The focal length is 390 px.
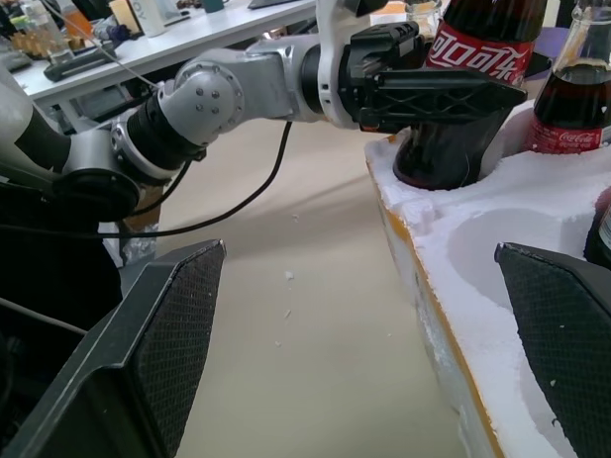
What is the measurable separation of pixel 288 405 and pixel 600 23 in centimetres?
29.7

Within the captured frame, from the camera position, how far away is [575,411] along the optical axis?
0.070 m

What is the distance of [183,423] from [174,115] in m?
0.274

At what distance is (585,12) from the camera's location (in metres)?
0.214

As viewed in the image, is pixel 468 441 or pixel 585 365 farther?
pixel 468 441

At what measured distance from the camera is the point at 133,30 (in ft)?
4.494

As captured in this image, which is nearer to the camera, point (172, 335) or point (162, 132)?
point (172, 335)

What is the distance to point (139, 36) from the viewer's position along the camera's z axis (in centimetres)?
135.9

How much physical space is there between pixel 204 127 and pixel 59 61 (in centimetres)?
127.1

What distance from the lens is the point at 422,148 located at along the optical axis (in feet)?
0.828

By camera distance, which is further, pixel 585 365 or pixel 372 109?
pixel 372 109

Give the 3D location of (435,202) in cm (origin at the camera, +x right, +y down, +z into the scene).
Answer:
(8.1, -1.7, 24.3)

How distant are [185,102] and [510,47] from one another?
21.7cm

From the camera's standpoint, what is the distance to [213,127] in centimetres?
30.6

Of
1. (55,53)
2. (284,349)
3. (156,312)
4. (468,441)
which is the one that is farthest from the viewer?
(55,53)

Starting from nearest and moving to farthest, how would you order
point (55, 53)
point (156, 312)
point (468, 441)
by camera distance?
point (156, 312) < point (468, 441) < point (55, 53)

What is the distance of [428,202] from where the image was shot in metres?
0.242

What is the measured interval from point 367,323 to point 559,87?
0.202m

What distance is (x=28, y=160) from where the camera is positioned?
0.310 meters

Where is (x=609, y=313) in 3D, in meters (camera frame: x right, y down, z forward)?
(0.051, 0.014, 0.065)

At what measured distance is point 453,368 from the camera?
20.2cm

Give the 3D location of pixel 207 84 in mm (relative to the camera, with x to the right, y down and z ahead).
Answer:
(-71, -105, 283)

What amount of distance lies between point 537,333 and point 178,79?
29.1cm
